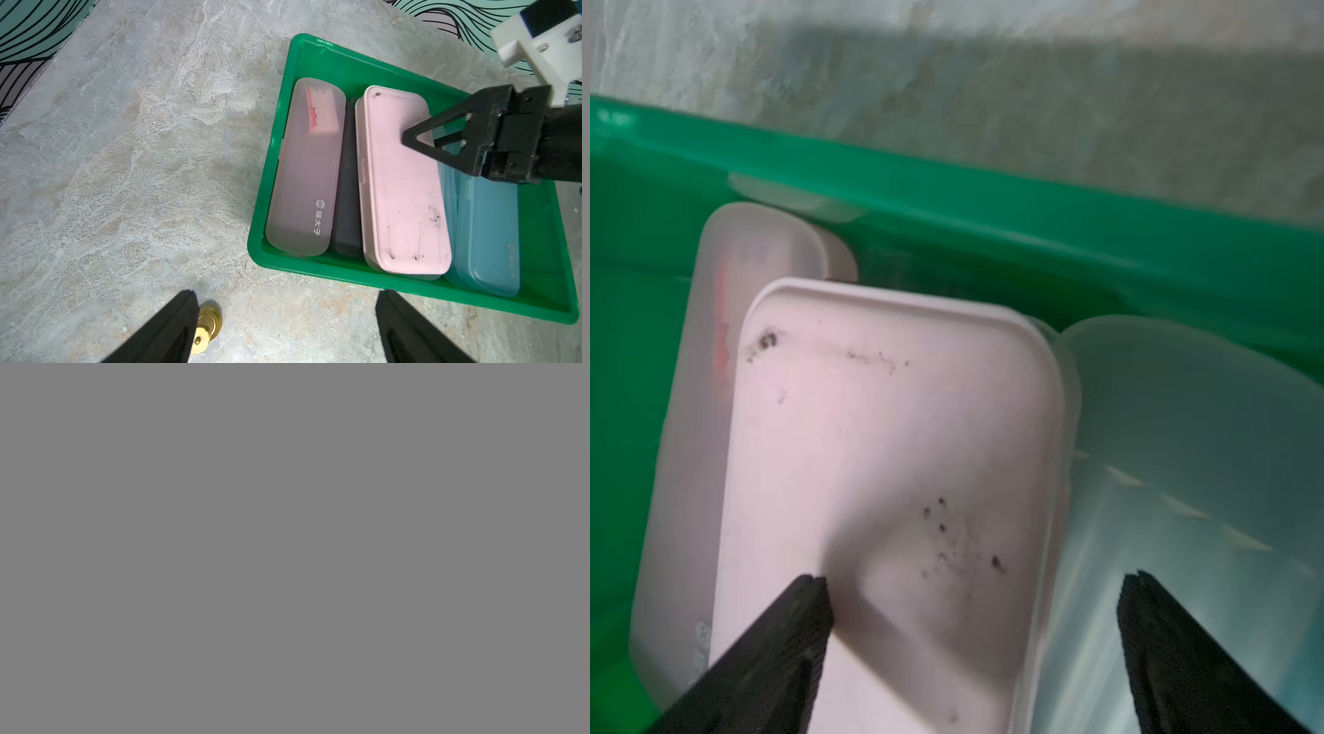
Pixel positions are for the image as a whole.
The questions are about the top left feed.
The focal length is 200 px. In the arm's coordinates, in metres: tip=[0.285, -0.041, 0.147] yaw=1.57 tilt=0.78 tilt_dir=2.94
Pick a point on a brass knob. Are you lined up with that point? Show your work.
Brass knob: pixel (206, 327)
Spot straight below the gripper: (263, 269)
Gap right in the image ≈ -0.051 m
Gap up in the image ≈ -0.039 m
Image right, in the arm's axes = (cos(yaw), sin(yaw)) = (cos(1.57), sin(1.57)) = (0.001, 1.000)
Image up, in the arm's axes = (-sin(yaw), cos(yaw)) = (-1.000, 0.001)
Move = gap right × image right + gap up × image up = -0.051 × (0.001, 1.000) + (-0.039) × (-1.000, 0.001) = (0.039, -0.051) m
New position = tip + move = (0.285, -0.041) + (0.039, -0.051) = (0.324, -0.092) m
Distance to move = √(0.039² + (-0.051)²) = 0.064 m
Lined up (within 0.02 m)? 0.064 ≥ 0.02, so no
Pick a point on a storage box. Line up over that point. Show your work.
Storage box: pixel (315, 270)
Spot straight below the gripper: (263, 269)
Gap right in the image ≈ 0.039 m
Gap up in the image ≈ 0.004 m
Image right, in the arm's axes = (cos(yaw), sin(yaw)) = (cos(1.57), sin(1.57)) = (0.001, 1.000)
Image up, in the arm's axes = (-sin(yaw), cos(yaw)) = (-1.000, 0.001)
Move = gap right × image right + gap up × image up = 0.039 × (0.001, 1.000) + 0.004 × (-1.000, 0.001) = (-0.004, 0.039) m
New position = tip + move = (0.285, -0.041) + (-0.004, 0.039) = (0.281, -0.002) m
Distance to move = √((-0.004)² + 0.039²) = 0.039 m
Lined up to begin with (within 0.02 m)? 0.039 ≥ 0.02, so no
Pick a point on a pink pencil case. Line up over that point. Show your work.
Pink pencil case: pixel (403, 201)
Spot straight below the gripper: (263, 269)
Gap right in the image ≈ 0.147 m
Gap up in the image ≈ 0.066 m
Image right, in the arm's axes = (cos(yaw), sin(yaw)) = (cos(1.57), sin(1.57)) = (0.001, 1.000)
Image up, in the arm's axes = (-sin(yaw), cos(yaw)) = (-1.000, 0.001)
Move = gap right × image right + gap up × image up = 0.147 × (0.001, 1.000) + 0.066 × (-1.000, 0.001) = (-0.066, 0.147) m
New position = tip + move = (0.285, -0.041) + (-0.066, 0.147) = (0.219, 0.106) m
Distance to move = √((-0.066)² + 0.147²) = 0.161 m
Lined up to begin with (within 0.02 m)? 0.161 ≥ 0.02, so no
